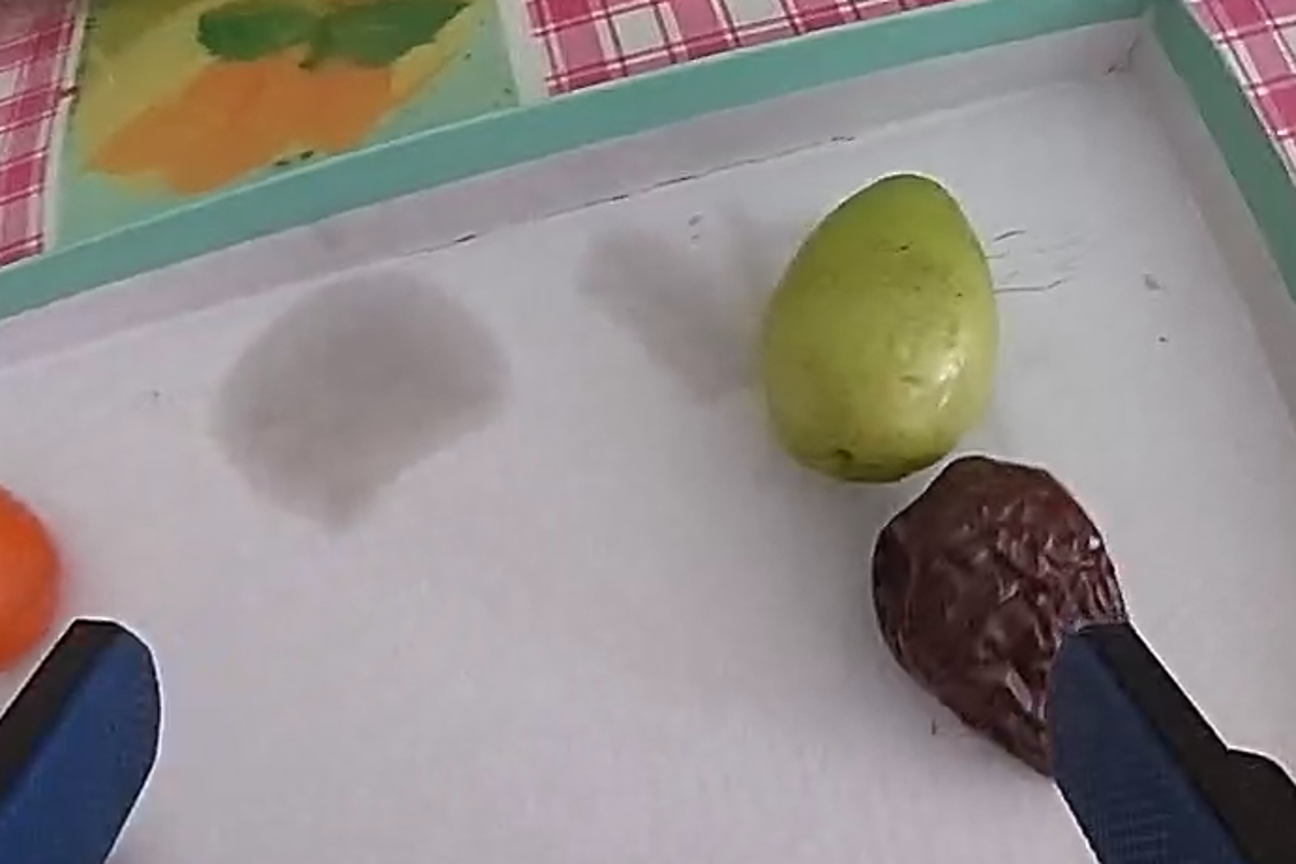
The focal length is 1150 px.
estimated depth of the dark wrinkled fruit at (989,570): 15.7 cm
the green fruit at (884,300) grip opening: 3.8 cm
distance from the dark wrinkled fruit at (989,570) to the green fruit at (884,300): 4.5 cm
